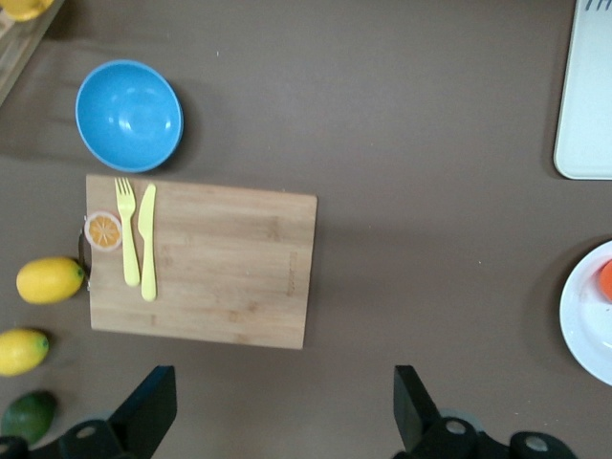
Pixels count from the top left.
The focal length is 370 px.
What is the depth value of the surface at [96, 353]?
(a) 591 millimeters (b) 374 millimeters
(a) 591 millimeters
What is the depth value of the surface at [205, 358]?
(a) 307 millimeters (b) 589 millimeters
(b) 589 millimeters
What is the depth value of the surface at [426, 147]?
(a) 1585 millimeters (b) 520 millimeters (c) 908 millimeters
(b) 520 millimeters
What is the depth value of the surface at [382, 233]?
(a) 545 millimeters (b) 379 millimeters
(a) 545 millimeters
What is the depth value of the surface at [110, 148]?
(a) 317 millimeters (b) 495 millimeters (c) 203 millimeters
(b) 495 millimeters
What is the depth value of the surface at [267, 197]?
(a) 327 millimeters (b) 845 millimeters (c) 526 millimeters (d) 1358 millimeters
(c) 526 millimeters
